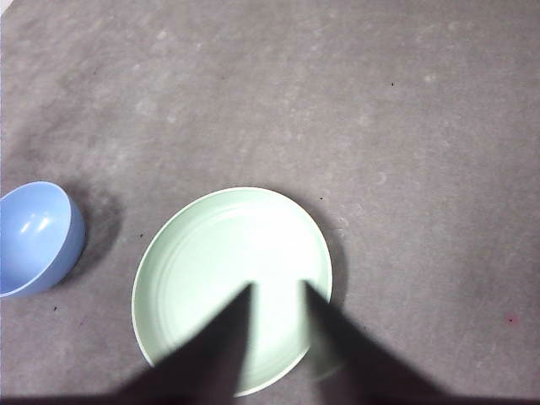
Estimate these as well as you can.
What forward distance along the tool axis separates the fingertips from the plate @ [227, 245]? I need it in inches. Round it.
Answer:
about 10 inches
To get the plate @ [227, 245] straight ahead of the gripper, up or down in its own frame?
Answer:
down
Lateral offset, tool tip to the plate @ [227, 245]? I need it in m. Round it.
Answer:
0.05 metres left
